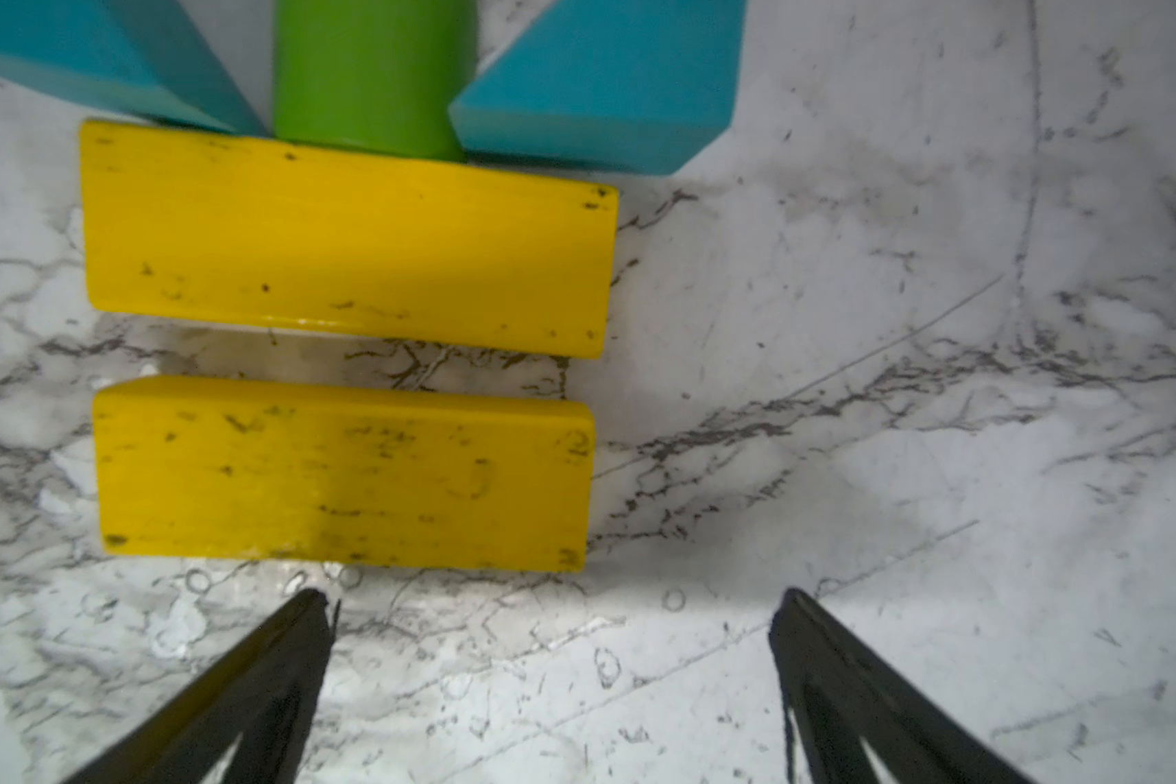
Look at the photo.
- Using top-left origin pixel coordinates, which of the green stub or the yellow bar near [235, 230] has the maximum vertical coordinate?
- the yellow bar
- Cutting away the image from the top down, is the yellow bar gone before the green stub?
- no
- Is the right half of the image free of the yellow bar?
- yes
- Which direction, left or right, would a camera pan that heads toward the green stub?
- left
